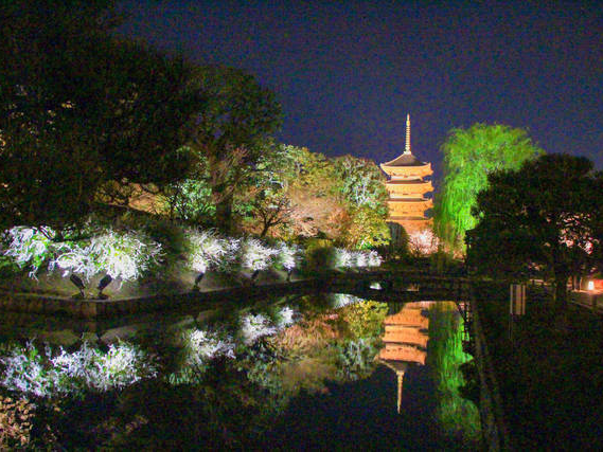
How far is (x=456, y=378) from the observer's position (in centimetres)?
767

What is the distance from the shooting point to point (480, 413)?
5.79 meters

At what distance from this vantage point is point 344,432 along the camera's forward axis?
16.7ft

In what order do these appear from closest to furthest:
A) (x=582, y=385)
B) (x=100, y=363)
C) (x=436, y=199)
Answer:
(x=582, y=385) → (x=100, y=363) → (x=436, y=199)

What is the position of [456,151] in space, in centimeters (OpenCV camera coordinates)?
(1165, -558, 3648)

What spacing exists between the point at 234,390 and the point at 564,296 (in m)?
9.65

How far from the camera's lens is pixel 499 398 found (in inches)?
198

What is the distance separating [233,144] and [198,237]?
792 cm

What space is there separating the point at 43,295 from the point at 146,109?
666 cm

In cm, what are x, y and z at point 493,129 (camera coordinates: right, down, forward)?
(1397, -702, 3530)

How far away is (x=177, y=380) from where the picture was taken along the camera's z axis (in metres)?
6.65

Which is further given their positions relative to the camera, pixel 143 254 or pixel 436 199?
pixel 436 199

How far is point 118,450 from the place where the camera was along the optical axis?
4.27 metres

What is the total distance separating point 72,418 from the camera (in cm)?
500

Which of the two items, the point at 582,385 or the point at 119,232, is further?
the point at 119,232

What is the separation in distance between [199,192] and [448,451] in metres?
19.9

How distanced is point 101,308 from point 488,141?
30.8 m

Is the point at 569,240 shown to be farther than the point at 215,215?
No

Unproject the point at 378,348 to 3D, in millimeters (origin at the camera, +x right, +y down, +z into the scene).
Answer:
(1597, 2537, 10002)

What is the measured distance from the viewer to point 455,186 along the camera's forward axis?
3689cm

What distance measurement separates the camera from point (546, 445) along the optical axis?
3998 millimetres

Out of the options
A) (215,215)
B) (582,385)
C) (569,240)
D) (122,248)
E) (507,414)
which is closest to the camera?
(507,414)

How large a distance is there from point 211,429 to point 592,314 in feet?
41.8
